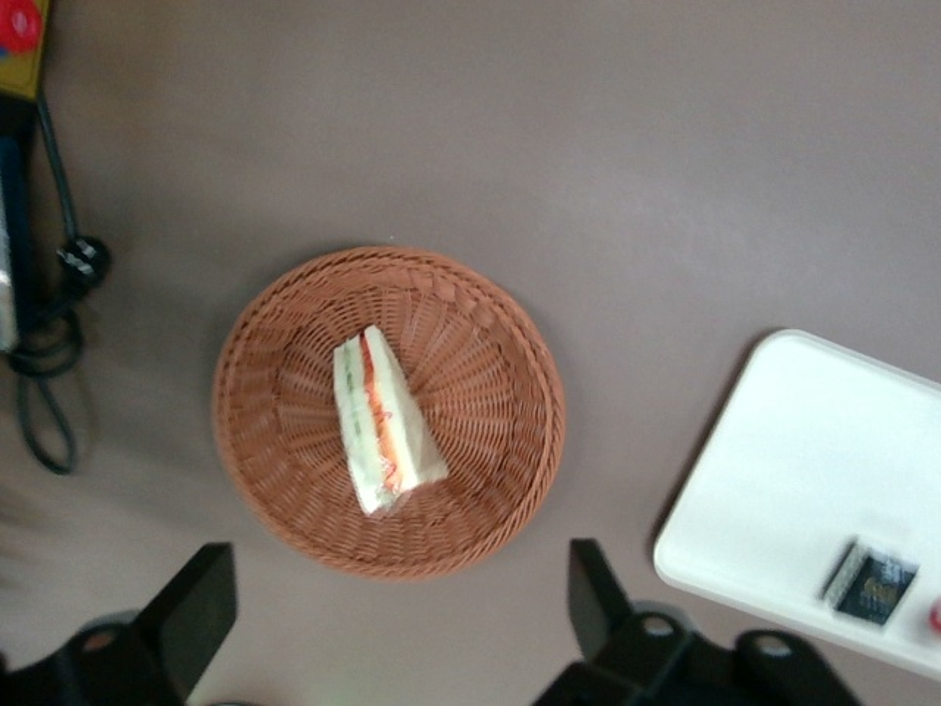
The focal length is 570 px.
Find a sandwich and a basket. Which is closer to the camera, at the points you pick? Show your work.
Sandwich: pixel (383, 424), depth ~ 43.6 cm
Basket: pixel (266, 441), depth ~ 51.5 cm
Comparison: 43.6 < 51.5
Closer: sandwich
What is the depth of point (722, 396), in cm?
52.0
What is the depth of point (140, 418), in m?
0.535
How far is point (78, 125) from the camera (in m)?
0.474
